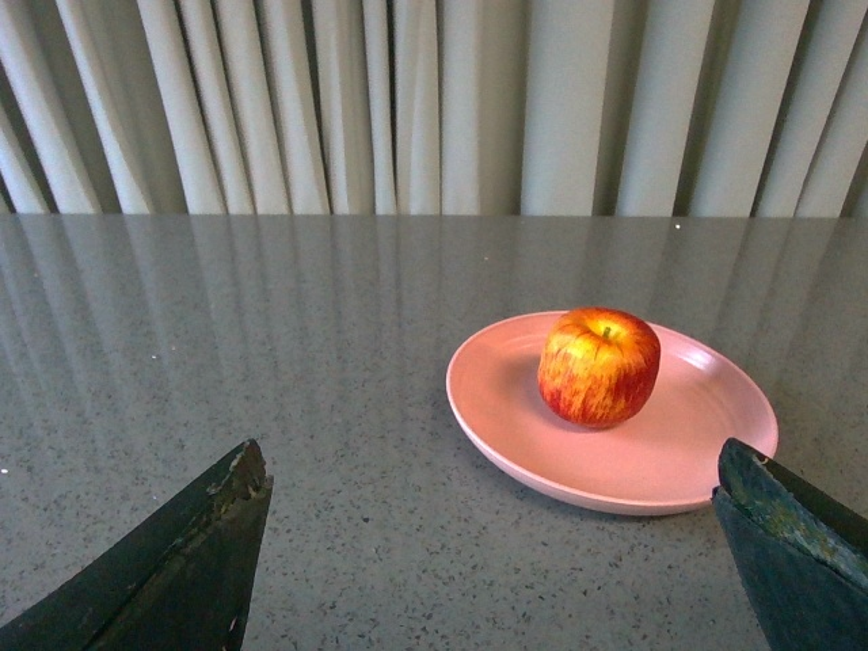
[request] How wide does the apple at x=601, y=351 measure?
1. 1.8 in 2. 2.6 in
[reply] 2. 2.6 in
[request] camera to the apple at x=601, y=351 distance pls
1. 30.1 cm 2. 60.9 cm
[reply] 1. 30.1 cm
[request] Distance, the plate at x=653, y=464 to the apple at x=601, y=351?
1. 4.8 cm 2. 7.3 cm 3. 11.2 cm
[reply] 2. 7.3 cm
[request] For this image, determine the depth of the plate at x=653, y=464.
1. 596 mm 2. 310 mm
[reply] 2. 310 mm
